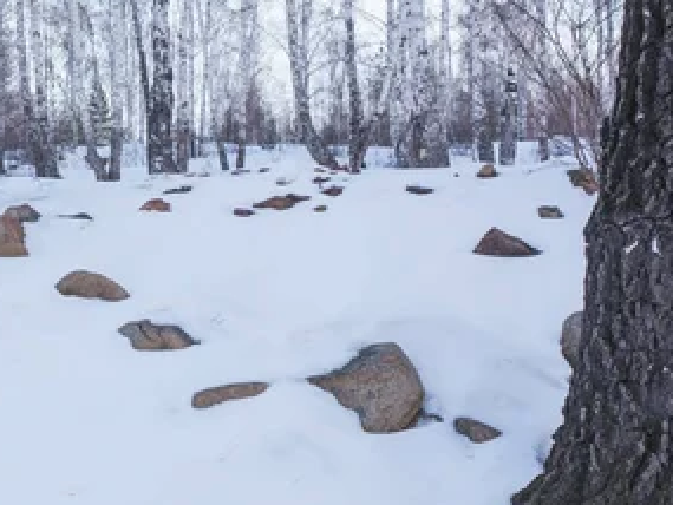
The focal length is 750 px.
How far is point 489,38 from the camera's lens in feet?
46.1

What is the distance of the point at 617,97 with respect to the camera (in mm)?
2227

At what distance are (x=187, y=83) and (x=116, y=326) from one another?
35.8 ft

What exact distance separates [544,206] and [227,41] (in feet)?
67.8

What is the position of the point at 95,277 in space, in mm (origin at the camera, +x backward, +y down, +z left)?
(-3885, 130, 1302)

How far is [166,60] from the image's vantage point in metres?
9.46

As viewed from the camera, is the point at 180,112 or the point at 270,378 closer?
the point at 270,378

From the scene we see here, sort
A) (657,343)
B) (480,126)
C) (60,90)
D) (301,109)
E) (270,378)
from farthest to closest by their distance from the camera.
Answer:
(60,90) > (480,126) > (301,109) > (270,378) > (657,343)

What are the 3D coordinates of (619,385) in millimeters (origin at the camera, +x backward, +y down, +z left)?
(-2226, 373, -761)

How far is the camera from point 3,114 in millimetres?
13197

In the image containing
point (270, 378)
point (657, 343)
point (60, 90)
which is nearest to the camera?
point (657, 343)

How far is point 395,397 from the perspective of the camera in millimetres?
2952

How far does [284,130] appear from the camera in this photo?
27227 mm

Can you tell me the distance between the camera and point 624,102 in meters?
2.20

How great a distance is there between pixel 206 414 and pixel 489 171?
14.1ft

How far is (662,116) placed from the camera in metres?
2.11

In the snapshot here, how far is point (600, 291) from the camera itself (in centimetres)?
226

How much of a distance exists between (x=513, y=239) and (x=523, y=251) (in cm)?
9

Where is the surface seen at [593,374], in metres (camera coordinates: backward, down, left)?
(-2.30, 0.35, -0.72)

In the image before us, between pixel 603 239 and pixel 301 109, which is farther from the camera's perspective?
pixel 301 109

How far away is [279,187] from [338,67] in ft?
80.4

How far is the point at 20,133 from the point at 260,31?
11.8 metres
